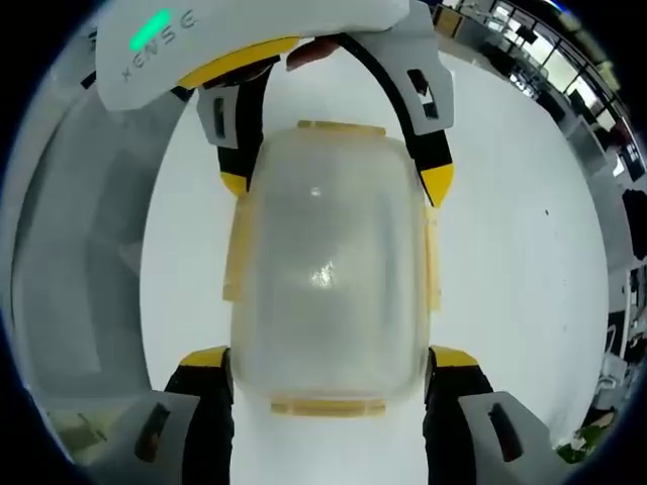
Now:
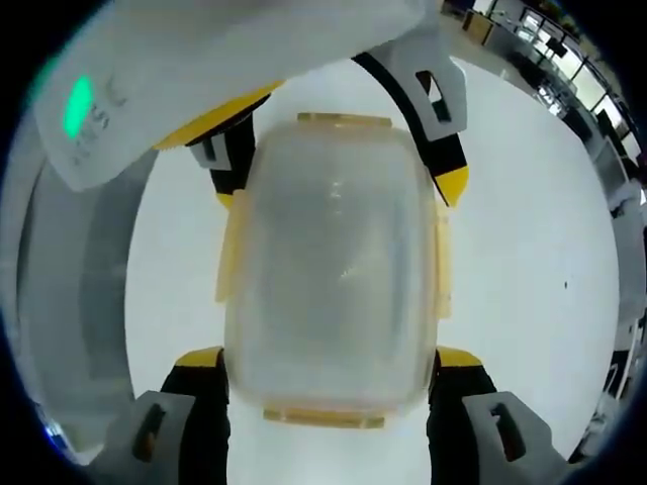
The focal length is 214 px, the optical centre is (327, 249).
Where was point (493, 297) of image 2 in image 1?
[487, 207]
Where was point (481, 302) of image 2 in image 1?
[479, 210]
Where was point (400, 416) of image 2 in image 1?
[443, 311]
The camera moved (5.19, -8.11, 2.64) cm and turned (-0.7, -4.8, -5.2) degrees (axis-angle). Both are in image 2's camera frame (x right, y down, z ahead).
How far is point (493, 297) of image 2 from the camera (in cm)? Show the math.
Same point in image 1: (487, 207)
Lens distortion: too large to triangulate
Depth by eye ≈ 15.8 cm
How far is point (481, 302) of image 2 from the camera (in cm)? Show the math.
Same point in image 1: (479, 210)
Lens distortion: too large to triangulate
Depth by eye ≈ 15.8 cm
